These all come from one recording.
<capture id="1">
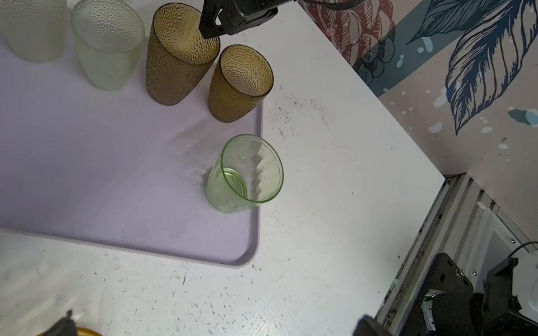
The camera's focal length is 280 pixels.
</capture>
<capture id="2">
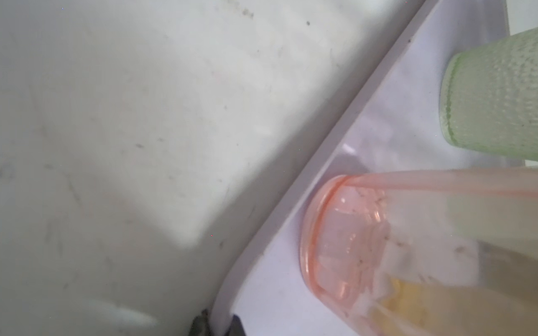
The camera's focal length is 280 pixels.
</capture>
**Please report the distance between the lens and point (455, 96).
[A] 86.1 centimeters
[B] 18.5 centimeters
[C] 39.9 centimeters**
B

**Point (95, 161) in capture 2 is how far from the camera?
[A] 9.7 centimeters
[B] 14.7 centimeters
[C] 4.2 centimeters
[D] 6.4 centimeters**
D

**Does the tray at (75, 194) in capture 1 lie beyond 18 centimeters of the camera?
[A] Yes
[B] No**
A

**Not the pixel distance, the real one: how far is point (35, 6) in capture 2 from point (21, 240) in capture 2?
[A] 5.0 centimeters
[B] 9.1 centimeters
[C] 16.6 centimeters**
A

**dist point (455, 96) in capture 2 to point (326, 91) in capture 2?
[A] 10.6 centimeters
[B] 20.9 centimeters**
A

